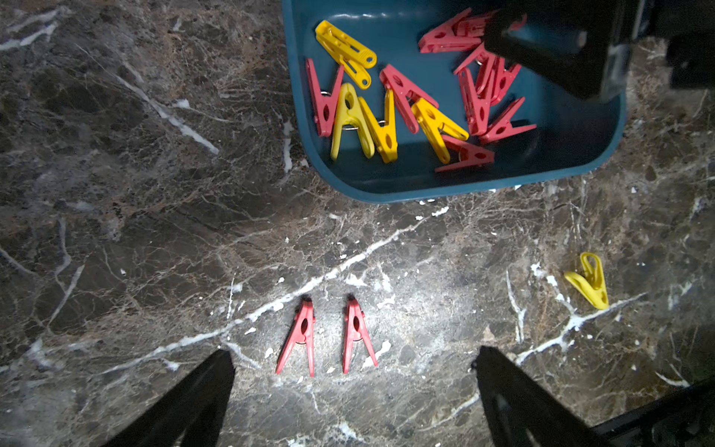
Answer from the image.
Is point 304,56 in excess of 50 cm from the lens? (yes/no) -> No.
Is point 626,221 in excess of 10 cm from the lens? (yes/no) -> Yes.
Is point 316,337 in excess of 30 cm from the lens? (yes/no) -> No.
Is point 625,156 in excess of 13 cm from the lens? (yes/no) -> Yes.
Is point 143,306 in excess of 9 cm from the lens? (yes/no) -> Yes.
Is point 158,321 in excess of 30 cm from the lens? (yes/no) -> No.
